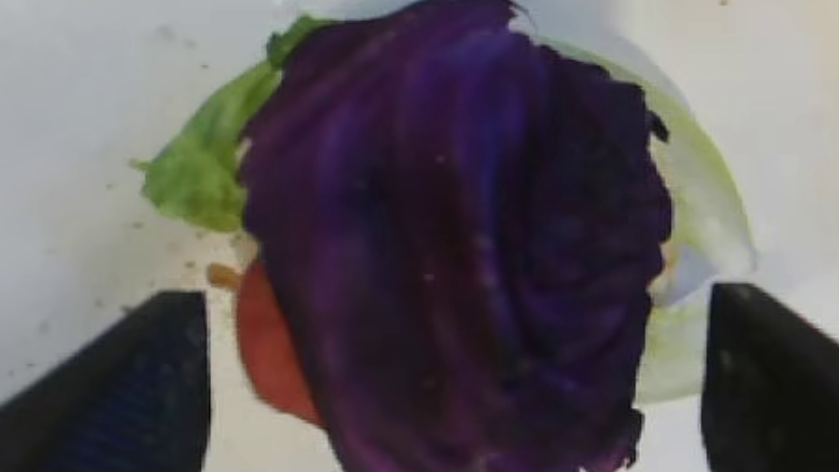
### Give the lateral move that would center the gripper on the tomato slice. Measure in inches.
left 1.4

### Still short of the tomato slice after the jaws advance 3.9 in straight ahead?
Nope

